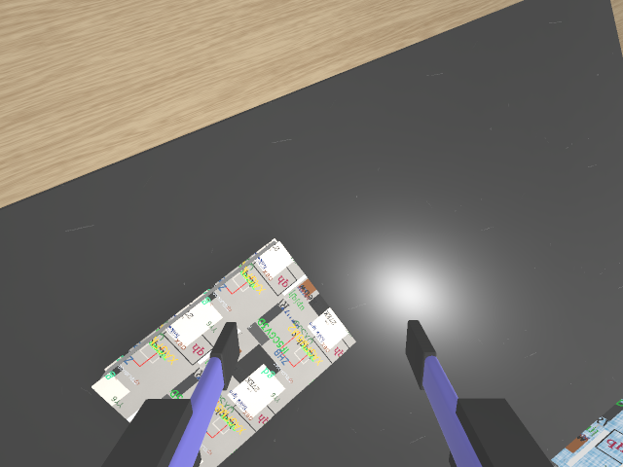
When the spot at [178, 119] and the book at [269, 341] are compared by distance to the camera, the closer is the book at [269, 341].
Looking through the camera, the spot at [48, 135] is about one hundred centimetres away.
In this image, the depth of the spot at [185, 143] is roughly twenty-six centimetres.
Between the spot at [347, 35] and the spot at [513, 130], the one that lies farther from the camera is the spot at [347, 35].
The camera depth at the spot at [246, 435] is twenty-six centimetres.
The vector from the spot at [347, 35] to the spot at [48, 135] has a length of one hundred fifteen centimetres.
The camera depth at the spot at [199, 125] is one hundred twelve centimetres.
The spot at [178, 119] and the book at [269, 341] are one hundred eight centimetres apart.
